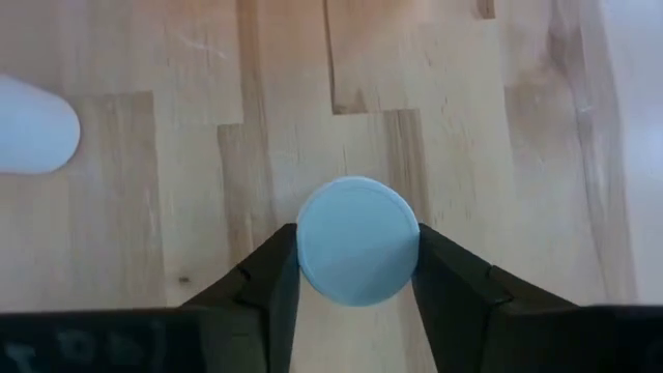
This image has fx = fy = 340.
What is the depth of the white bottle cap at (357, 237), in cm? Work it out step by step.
Physical size ≈ 3.9 cm
Edges: (357, 176), (357, 306)
Apparent size = 306 − 176 = 130 px
Depth = focal length × physical size / apparent size = 340 × 3.9 / 130 = 10.2 cm
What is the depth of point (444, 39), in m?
0.173
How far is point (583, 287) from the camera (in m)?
0.172
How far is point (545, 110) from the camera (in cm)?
17.5
